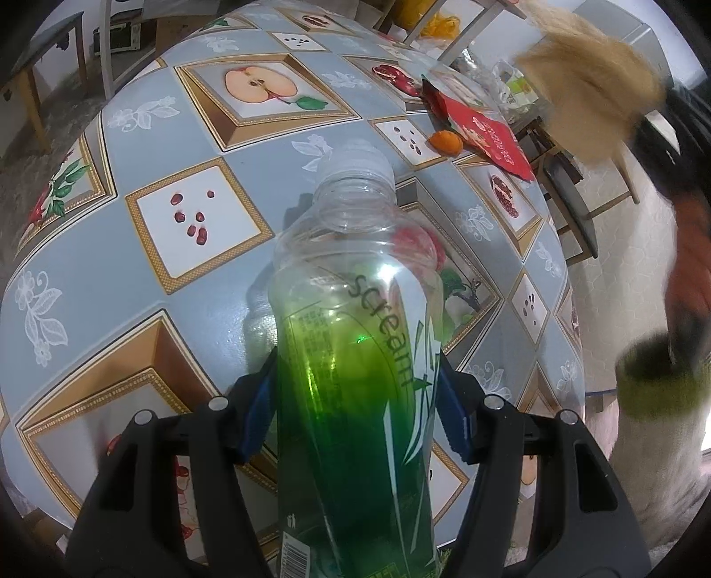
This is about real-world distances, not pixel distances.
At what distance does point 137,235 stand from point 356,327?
122 millimetres

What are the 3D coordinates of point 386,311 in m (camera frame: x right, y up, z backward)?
(0.010, -0.010, -0.091)

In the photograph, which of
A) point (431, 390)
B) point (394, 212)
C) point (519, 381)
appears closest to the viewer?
point (431, 390)

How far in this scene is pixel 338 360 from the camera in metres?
0.085

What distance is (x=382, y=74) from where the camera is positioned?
281 millimetres

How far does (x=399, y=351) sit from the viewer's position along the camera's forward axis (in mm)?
88

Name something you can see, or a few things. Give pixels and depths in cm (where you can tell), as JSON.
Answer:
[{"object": "round table", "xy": [147, 276], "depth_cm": 10.5}, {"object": "red snack bag", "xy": [484, 133], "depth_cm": 34.2}, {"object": "dark chair", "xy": [573, 208], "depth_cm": 72.0}, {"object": "clear plastic bottle", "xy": [355, 337]}]

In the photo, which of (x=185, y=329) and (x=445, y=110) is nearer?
(x=185, y=329)

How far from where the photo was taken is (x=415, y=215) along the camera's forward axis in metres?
0.200

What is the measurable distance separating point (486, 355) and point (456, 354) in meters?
0.033

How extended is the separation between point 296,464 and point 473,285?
7.01 inches

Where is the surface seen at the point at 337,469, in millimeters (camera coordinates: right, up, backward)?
(-6, -62, -75)

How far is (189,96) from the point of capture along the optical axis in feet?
0.471

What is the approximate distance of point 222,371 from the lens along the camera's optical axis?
110mm

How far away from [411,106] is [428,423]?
1.054ft

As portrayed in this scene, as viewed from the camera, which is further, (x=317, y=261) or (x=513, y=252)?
(x=513, y=252)

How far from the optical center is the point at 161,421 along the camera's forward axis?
0.065 m

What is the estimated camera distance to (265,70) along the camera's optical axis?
189 millimetres
